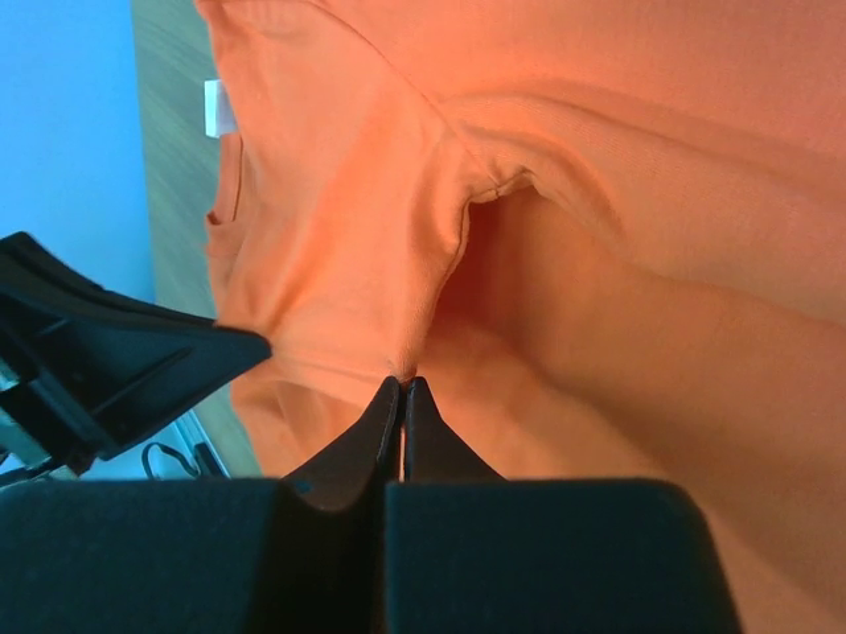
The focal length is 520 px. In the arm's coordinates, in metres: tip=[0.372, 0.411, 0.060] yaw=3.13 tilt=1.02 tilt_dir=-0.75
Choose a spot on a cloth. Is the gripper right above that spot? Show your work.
Cloth: pixel (483, 225)
Where the gripper would land: (489, 361)
Offset right in the picture: about -0.004 m
Offset up in the picture: about 0.044 m
Picture right, in the arm's axes = (cos(yaw), sin(yaw)) = (cos(3.13), sin(3.13)) = (-1.000, 0.012)
Picture up, in the arm's axes = (-sin(yaw), cos(yaw)) = (-0.012, -1.000)
Move = offset right * picture right + offset up * picture up = -0.004 * (-1.000, 0.012) + 0.044 * (-0.012, -1.000) = (0.003, -0.044) m
Target = tip + move = (0.372, 0.411) + (0.003, -0.044) = (0.375, 0.367) m
Distance to move = sqrt(0.003^2 + (-0.044)^2) = 0.044 m
Lined up (within 0.02 m)? 0.044 >= 0.02, so no
